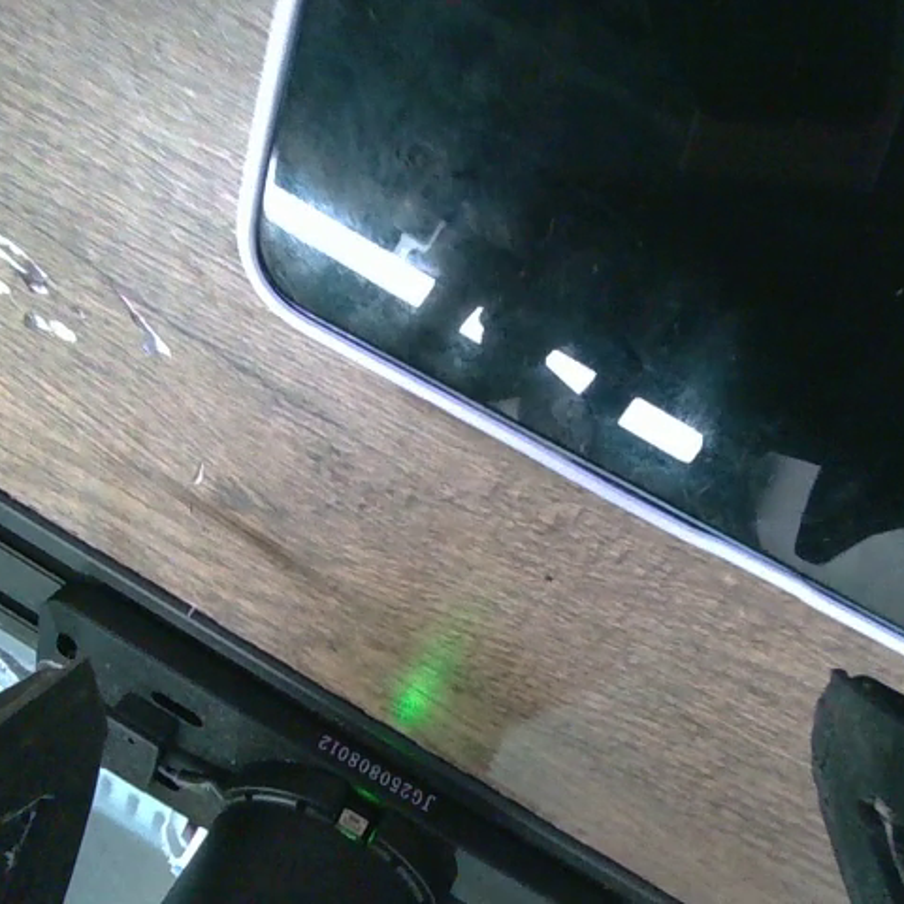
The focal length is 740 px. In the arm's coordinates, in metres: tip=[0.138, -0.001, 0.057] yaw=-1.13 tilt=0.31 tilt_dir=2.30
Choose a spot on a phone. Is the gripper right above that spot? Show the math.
Phone: pixel (756, 306)
Going straight down, the gripper lands at: (549, 510)
Gap right in the image ~ 0.027 m
Gap up in the image ~ 0.046 m
Image right, in the arm's axes = (cos(yaw), sin(yaw)) = (cos(-1.13), sin(-1.13)) = (0.427, -0.904)
Image up, in the arm's axes = (-sin(yaw), cos(yaw)) = (0.904, 0.427)
Move = gap right * image right + gap up * image up = 0.027 * (0.427, -0.904) + 0.046 * (0.904, 0.427) = (0.053, -0.005) m
Goal = tip + move = (0.138, -0.001) + (0.053, -0.005) = (0.191, -0.006) m
Length of the move = sqrt(0.053**2 + (-0.005)**2) = 0.053 m
Lined up (within 0.02 m)? 0.053 >= 0.02, so no
